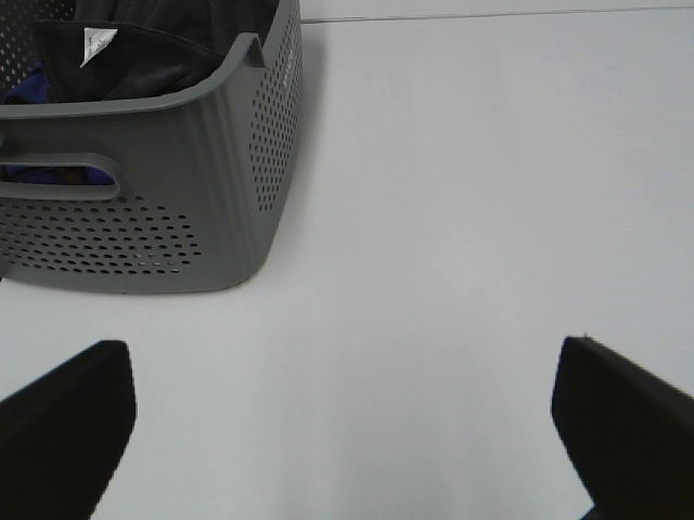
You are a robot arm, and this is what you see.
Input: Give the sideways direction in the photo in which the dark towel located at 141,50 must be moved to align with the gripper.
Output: Right.
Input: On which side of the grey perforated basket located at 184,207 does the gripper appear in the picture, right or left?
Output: Right.
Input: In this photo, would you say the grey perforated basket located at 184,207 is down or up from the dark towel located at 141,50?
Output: Down.
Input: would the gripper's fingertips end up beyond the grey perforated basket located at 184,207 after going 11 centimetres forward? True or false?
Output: False.
